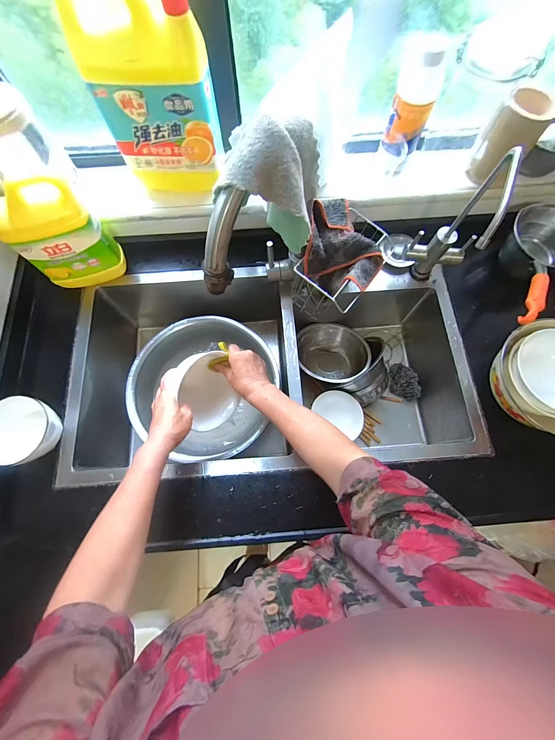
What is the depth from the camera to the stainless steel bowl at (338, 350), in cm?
71.9
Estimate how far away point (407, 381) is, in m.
0.704
